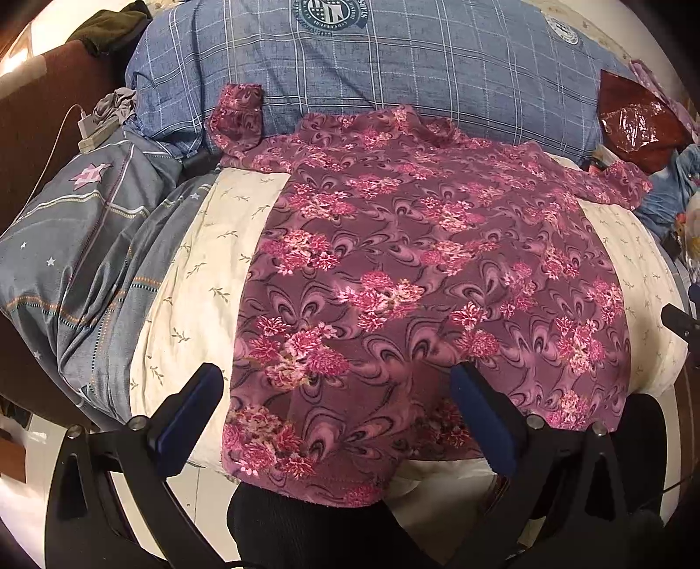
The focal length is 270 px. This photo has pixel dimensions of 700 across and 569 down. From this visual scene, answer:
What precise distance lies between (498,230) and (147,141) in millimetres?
628

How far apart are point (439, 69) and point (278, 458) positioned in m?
0.585

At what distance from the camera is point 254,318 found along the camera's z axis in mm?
197

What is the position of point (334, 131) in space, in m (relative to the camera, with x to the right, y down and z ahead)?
(-0.010, -0.275, 0.419)

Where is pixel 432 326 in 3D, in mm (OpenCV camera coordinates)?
(66, 27, 184)

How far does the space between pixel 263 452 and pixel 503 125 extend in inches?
24.23

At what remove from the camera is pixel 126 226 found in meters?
0.314

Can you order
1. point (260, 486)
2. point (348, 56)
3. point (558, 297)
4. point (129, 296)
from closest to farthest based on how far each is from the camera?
point (260, 486) < point (558, 297) < point (129, 296) < point (348, 56)

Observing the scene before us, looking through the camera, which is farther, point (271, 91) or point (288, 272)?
point (271, 91)

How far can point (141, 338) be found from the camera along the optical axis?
21.5cm

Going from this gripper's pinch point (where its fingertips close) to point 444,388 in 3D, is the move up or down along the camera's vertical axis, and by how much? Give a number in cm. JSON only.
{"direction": "down", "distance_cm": 3.0}

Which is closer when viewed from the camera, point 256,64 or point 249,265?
point 249,265

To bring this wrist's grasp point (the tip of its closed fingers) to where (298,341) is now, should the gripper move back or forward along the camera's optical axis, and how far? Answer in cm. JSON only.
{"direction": "forward", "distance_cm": 5.6}

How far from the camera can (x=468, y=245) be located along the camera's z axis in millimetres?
227

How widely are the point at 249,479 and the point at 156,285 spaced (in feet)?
0.752

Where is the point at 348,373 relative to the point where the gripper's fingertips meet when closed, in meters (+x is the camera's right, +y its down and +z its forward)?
(0.006, 0.020, 0.039)

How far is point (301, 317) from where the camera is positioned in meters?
0.201

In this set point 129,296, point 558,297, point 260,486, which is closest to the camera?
point 260,486

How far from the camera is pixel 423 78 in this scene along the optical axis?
1.180 feet

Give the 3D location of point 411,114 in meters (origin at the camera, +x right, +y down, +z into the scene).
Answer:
(0.128, -0.309, 0.399)

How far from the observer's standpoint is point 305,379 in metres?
0.167

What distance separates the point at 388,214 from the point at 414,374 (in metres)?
0.160

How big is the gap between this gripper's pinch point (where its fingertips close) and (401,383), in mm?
57

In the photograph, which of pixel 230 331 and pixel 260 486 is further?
pixel 230 331

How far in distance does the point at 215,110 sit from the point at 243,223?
0.326m

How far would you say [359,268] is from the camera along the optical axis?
0.226 m

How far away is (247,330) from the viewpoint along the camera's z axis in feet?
0.624
